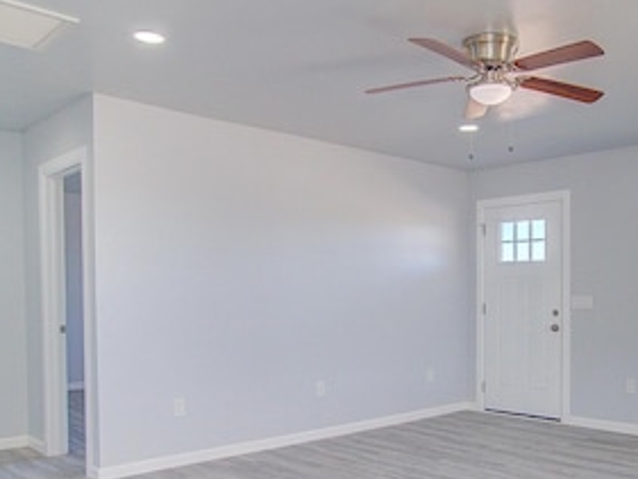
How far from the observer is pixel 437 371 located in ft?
21.6

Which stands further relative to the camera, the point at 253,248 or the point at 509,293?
the point at 509,293

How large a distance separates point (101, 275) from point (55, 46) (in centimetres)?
148

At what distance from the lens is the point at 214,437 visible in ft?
16.8

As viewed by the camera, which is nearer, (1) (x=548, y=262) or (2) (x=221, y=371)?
(2) (x=221, y=371)

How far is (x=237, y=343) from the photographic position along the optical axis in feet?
17.4

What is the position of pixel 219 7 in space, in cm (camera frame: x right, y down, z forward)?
(-41, -101, 326)

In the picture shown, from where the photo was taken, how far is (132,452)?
472 cm

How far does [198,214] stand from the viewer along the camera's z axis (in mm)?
5197

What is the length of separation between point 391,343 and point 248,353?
5.00ft

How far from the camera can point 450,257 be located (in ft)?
22.4

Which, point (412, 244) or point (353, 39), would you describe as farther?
point (412, 244)

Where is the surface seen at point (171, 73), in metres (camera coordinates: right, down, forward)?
(-0.80, -0.93, 4.25)

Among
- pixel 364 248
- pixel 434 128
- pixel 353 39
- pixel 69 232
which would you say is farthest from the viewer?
pixel 69 232

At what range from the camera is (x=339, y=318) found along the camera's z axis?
5.91m

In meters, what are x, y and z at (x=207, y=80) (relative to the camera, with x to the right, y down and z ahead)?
(-0.62, -0.92, 4.33)

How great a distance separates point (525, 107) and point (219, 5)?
2.21 meters

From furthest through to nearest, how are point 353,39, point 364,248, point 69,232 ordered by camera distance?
point 69,232, point 364,248, point 353,39

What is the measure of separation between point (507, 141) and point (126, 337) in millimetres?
3335

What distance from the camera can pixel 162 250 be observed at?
16.4 feet

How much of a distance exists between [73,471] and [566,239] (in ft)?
14.7

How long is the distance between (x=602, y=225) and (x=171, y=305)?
3699mm

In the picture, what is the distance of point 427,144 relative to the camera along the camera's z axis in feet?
19.0
